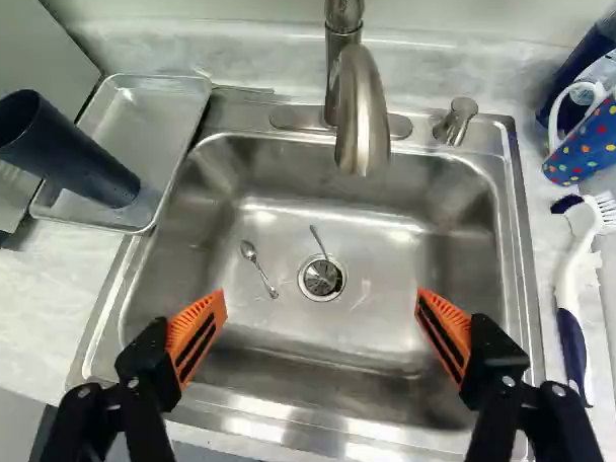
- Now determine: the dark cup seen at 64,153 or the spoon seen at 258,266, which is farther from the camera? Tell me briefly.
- the spoon
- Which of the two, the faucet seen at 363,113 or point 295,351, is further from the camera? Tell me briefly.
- point 295,351
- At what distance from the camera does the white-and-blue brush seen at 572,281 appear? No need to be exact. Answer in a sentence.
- The depth is 317 millimetres.
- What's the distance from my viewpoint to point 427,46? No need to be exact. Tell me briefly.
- 382 millimetres or so.
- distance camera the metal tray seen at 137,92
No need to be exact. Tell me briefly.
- About 520 millimetres.
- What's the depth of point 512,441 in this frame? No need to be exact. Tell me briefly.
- Roughly 77 millimetres.
